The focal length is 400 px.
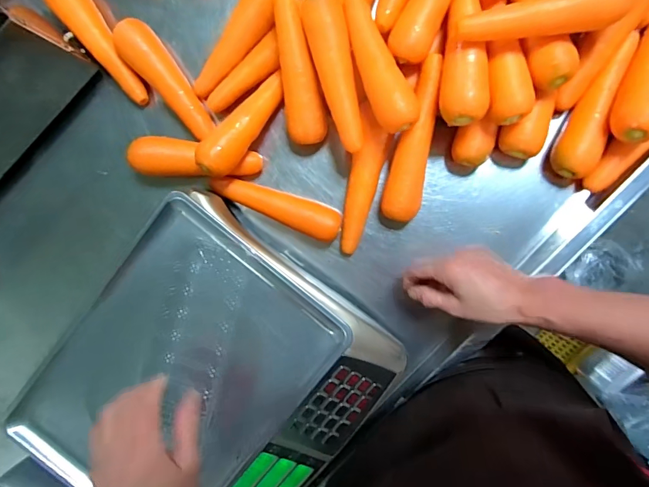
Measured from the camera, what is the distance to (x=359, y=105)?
44.2 cm

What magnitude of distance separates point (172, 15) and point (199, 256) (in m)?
0.327

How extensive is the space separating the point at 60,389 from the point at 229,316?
0.199 meters

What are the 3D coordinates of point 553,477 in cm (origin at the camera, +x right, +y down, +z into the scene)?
(12.2, 12.4, 21.3)

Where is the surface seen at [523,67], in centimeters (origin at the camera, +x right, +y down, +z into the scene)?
(20.5, -18.2, 41.4)

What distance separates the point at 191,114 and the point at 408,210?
28.9 centimetres

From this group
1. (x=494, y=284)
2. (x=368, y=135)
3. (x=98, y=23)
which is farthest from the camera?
(x=98, y=23)

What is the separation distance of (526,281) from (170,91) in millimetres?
454

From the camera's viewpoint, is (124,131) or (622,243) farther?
(622,243)

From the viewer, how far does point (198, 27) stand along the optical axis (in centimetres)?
51.6

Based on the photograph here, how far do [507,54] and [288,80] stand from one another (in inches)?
9.27

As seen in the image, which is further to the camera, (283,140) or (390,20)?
(283,140)

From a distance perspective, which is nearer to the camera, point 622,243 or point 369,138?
point 369,138

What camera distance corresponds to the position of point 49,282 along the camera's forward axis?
618 millimetres

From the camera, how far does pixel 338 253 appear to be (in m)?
0.523

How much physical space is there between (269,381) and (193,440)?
102mm

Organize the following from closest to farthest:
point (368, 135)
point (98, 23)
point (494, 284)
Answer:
point (494, 284), point (368, 135), point (98, 23)

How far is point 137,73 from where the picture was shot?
19.60 inches

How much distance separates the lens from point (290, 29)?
440mm

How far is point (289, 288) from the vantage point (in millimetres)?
425

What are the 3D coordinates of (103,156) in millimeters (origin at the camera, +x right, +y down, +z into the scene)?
(-293, -115, 531)

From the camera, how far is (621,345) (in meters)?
0.345

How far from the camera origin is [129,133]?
20.76 inches
